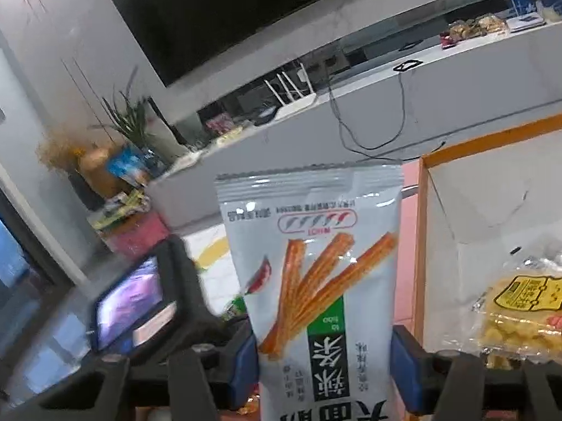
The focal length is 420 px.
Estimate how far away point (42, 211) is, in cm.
224.9
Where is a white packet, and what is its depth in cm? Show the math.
Location: (326, 357)
Edge pixels: (245, 302), (393, 297)
Size in the image = √((393 - 245)² + (302 - 297)²) = 148 px
True size ≈ 4.4 cm
Distance from the camera = focal length × true size / size in the image = 420 × 4.4 / 148 = 12.5 cm
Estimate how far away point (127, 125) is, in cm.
199.2
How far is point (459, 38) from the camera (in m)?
1.474
